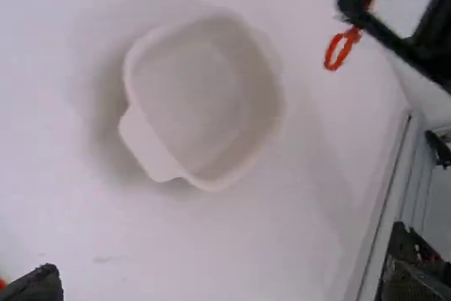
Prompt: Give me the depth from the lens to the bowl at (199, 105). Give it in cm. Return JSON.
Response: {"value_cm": 34.2}

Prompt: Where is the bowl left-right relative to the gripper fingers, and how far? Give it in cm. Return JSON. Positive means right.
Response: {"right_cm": -2.4}

